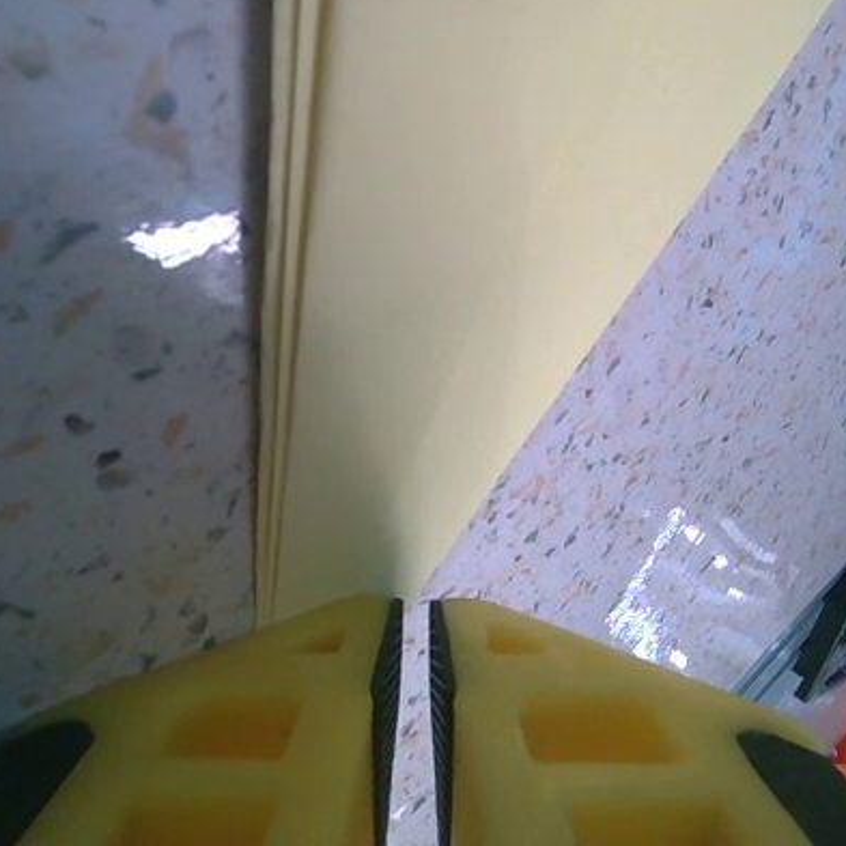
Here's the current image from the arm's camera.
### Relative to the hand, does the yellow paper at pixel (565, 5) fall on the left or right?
right

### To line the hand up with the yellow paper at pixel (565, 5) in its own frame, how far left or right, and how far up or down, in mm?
13 mm right; 65 mm up

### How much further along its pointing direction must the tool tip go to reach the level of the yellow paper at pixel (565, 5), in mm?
approx. 8 mm

